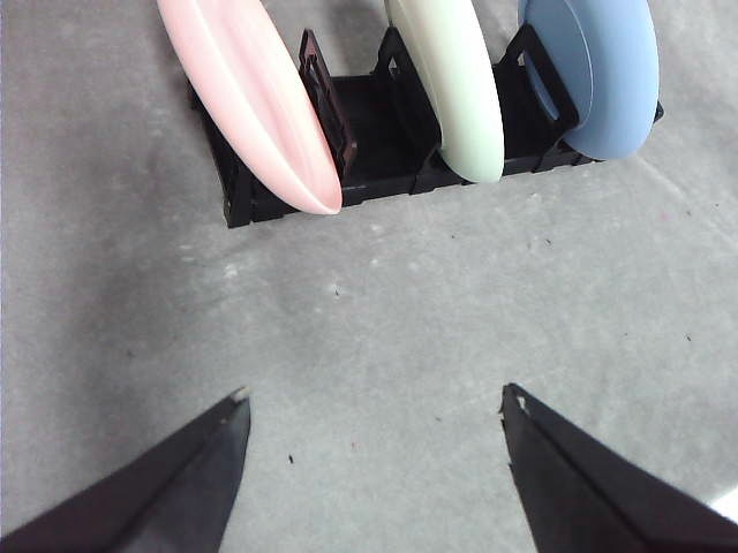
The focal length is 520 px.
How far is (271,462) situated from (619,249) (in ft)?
1.250

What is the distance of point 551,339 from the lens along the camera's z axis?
44.5 centimetres

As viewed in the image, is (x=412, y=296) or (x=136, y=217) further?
(x=412, y=296)

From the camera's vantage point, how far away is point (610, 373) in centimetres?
45.2

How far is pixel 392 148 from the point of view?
452 mm

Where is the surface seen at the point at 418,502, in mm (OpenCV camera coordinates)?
(27, 155, 360)

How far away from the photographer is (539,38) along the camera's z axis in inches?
17.96

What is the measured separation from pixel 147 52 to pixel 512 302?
363 millimetres

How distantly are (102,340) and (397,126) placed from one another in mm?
284

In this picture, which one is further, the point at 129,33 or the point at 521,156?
the point at 521,156

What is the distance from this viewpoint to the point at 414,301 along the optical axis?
0.417 m

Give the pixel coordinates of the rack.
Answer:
[381,128]

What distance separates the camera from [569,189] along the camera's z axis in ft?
1.715

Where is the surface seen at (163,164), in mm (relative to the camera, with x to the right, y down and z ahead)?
(-160, -84, 391)

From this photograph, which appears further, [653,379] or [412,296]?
[653,379]

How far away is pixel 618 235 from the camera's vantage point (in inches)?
20.48

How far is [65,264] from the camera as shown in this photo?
0.342m

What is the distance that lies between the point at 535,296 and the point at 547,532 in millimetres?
376
